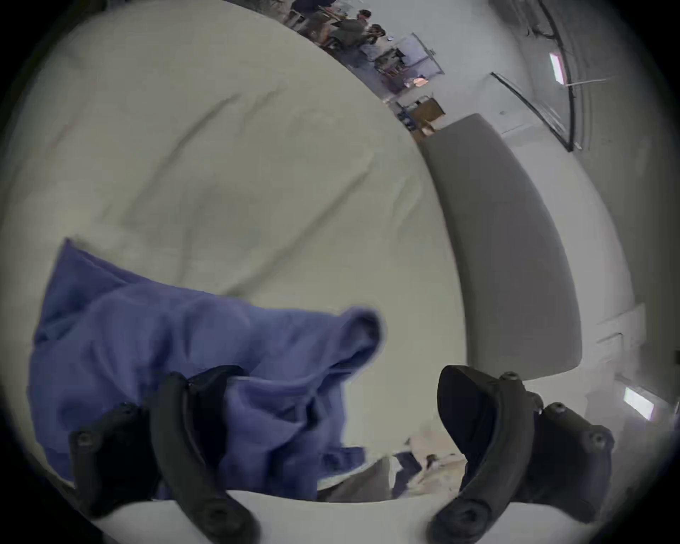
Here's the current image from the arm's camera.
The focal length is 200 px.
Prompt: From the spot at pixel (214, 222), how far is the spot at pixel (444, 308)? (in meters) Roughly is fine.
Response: 0.57 meters

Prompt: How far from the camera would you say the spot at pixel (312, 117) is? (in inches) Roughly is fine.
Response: 12 inches

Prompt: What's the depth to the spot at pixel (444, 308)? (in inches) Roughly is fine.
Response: 21 inches

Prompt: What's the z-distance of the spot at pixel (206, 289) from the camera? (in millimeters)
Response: 133 millimeters

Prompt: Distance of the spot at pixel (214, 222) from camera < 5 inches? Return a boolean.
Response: false

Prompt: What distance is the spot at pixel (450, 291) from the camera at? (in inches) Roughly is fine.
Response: 24 inches

